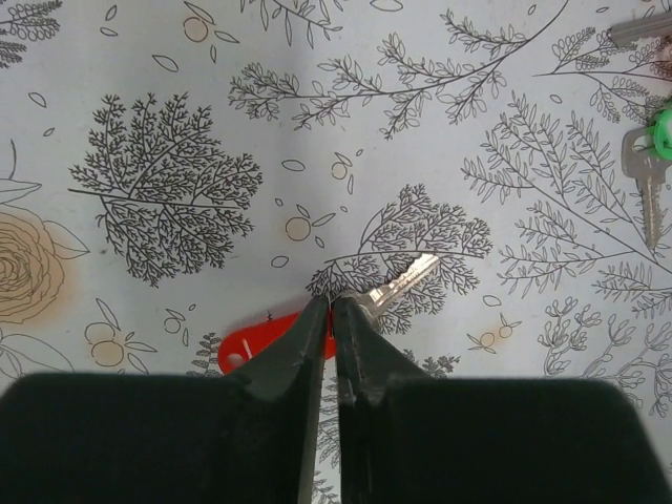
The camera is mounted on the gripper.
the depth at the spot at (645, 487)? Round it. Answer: Its depth is about 3 cm.
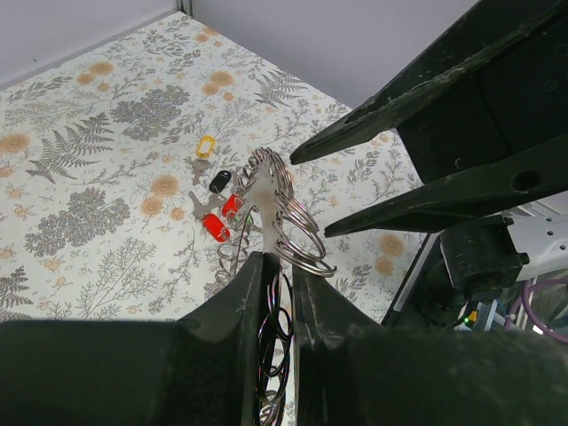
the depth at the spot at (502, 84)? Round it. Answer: Its depth is about 14 cm.
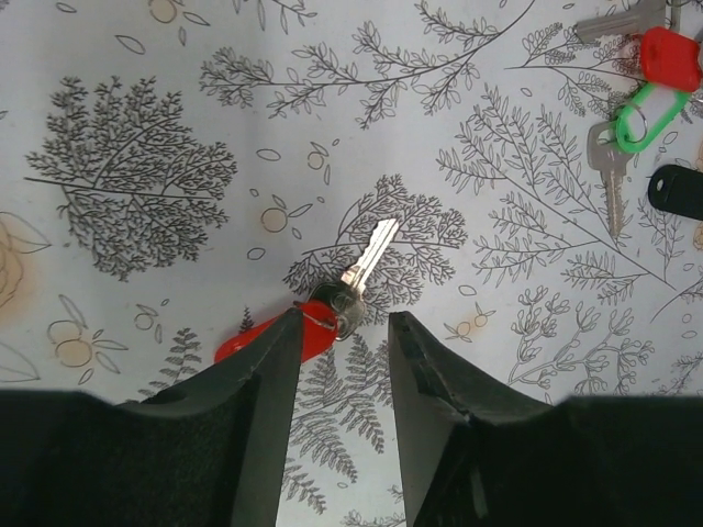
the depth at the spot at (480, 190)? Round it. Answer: Its depth is about 18 cm.
